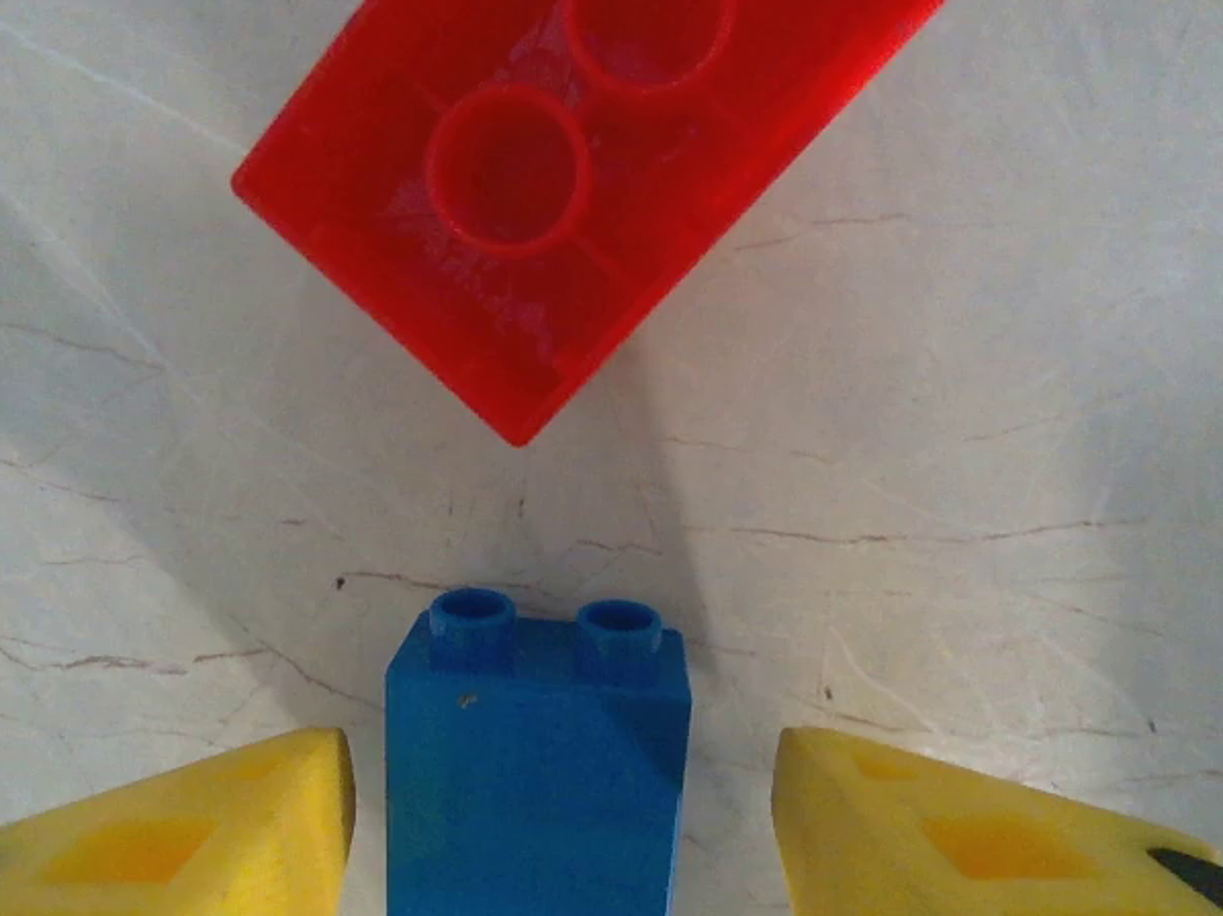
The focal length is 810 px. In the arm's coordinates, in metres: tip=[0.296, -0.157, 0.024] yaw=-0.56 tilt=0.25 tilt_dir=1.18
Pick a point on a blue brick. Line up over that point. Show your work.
Blue brick: at (538, 794)
Going straight down, the gripper lands at: (563, 772)
Offset right in the picture ≈ -0.002 m
Offset up in the picture ≈ 0.002 m
Picture right, in the arm's axes = (cos(yaw), sin(yaw)) = (cos(-0.56), sin(-0.56)) = (0.847, -0.531)
Picture up, in the arm's axes = (-sin(yaw), cos(yaw)) = (0.531, 0.847)
Move = offset right × picture right + offset up × picture up = -0.002 × (0.847, -0.531) + 0.002 × (0.531, 0.847) = (-0.001, 0.003) m
Target = tip + move = (0.296, -0.157) + (-0.001, 0.003) = (0.295, -0.154) m
Distance to move = √((-0.001)² + 0.003²) = 0.003 m
Lined up before moving (within 0.02 m)? 0.003 < 0.02, so yes
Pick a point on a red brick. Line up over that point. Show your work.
Red brick: at (569, 180)
Going straight down, the gripper lands at: (563, 772)
Offset right in the picture ≈ 0.002 m
Offset up in the picture ≈ 0.063 m
Picture right, in the arm's axes = (cos(yaw), sin(yaw)) = (cos(-0.56), sin(-0.56)) = (0.847, -0.531)
Picture up, in the arm's axes = (-sin(yaw), cos(yaw)) = (0.531, 0.847)
Move = offset right × picture right + offset up × picture up = 0.002 × (0.847, -0.531) + 0.063 × (0.531, 0.847) = (0.035, 0.052) m
Target = tip + move = (0.296, -0.157) + (0.035, 0.052) = (0.331, -0.105) m
Distance to move = √(0.035² + 0.052²) = 0.063 m
Lined up before moving (within 0.02 m)? 0.063 ≥ 0.02, so no
